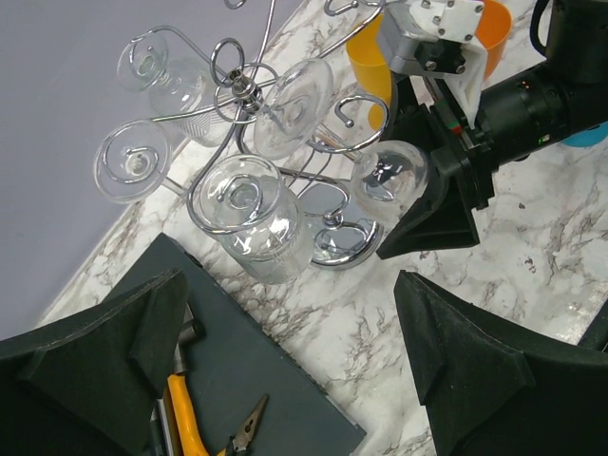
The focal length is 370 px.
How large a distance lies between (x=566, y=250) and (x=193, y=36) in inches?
26.61

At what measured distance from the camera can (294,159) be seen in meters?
0.653

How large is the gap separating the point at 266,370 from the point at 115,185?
1.061ft

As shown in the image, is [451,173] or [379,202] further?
[379,202]

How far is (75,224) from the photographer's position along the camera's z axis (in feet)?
2.222

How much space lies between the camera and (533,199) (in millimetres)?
514

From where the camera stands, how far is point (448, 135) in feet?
0.768

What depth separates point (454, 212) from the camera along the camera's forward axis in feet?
0.876

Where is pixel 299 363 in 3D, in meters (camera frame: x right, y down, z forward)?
(-0.011, 0.188, 0.535)

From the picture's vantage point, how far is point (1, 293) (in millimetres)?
640

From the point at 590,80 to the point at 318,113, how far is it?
6.50 inches

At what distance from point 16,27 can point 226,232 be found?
46.8cm

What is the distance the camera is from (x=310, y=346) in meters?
0.538

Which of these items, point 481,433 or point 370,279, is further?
point 370,279

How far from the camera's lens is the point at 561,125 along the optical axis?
0.810ft

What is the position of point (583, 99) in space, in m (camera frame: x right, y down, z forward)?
(0.176, -0.085, 0.234)

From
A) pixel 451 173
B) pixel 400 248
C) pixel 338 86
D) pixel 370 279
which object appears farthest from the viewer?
pixel 338 86
